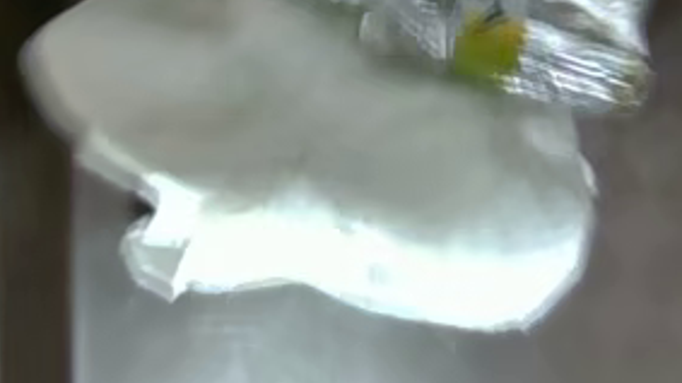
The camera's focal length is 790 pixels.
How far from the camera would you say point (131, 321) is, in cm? Approximately 14.8 centimetres.
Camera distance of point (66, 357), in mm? 149 millimetres or so.
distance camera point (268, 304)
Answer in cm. That's 15.1 centimetres.
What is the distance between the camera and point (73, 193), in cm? It's about 14.0 centimetres away.
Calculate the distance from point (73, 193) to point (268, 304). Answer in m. About 0.041 metres apart.
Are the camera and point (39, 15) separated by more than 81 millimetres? yes
